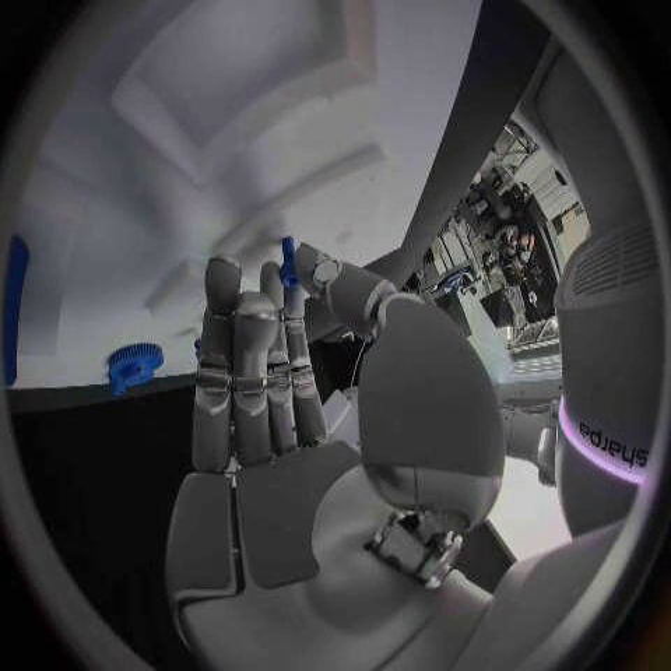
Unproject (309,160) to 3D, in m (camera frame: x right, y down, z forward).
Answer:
(-0.010, -0.068, 0.076)

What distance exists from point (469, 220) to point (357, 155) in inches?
93.40

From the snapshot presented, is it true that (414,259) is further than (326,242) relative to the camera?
Yes

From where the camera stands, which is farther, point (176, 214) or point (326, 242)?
point (326, 242)

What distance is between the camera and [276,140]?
0.06m

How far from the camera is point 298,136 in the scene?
0.06 m

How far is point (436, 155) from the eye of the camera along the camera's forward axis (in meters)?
0.10

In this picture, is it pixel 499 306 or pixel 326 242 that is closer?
pixel 326 242

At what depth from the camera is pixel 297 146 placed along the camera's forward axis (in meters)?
0.07

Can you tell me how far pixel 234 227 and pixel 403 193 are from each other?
129mm

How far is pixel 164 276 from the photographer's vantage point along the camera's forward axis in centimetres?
8.6

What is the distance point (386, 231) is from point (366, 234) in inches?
1.08

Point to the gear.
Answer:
(134,364)

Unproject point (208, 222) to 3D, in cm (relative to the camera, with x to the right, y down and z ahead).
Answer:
(-6.3, -4.7, 7.9)

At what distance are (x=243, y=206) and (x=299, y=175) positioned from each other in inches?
1.25

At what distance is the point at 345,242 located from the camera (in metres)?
0.16

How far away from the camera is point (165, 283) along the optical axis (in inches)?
3.60

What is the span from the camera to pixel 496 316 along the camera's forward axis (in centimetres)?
218.4
